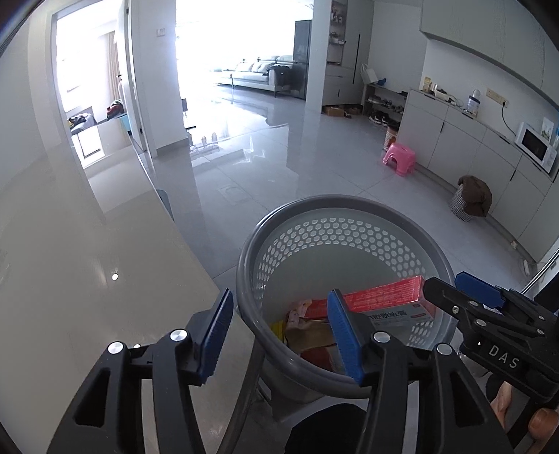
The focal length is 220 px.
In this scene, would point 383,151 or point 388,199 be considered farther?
point 383,151

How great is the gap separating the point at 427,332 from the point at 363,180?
5.696ft

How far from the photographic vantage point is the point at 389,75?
2835 millimetres

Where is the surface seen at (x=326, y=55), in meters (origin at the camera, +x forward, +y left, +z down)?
(2.511, -0.676, -2.542)

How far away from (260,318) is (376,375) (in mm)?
136

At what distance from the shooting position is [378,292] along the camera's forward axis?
0.267 metres

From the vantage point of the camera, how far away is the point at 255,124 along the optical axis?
8.802 ft

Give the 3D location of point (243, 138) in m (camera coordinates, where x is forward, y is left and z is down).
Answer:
(2.298, 0.391, -0.975)

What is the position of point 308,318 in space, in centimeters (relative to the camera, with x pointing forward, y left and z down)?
(39.4, -5.6, 17.3)

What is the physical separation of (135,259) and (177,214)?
1300 millimetres

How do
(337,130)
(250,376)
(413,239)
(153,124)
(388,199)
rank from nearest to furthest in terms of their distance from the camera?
(250,376) → (413,239) → (388,199) → (153,124) → (337,130)

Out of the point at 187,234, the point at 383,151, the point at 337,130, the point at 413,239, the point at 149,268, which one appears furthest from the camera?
the point at 337,130

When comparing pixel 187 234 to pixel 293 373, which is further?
pixel 187 234

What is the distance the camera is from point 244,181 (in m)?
1.674

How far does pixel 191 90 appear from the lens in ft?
14.672

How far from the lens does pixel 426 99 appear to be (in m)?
1.544

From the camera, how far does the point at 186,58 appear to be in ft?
13.884

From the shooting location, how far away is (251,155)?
199.6 centimetres

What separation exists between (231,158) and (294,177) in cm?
64.3

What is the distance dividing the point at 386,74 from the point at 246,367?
4304mm

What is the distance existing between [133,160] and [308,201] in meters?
0.355

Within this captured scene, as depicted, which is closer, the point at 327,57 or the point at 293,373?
the point at 293,373

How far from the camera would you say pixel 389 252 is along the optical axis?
331 mm
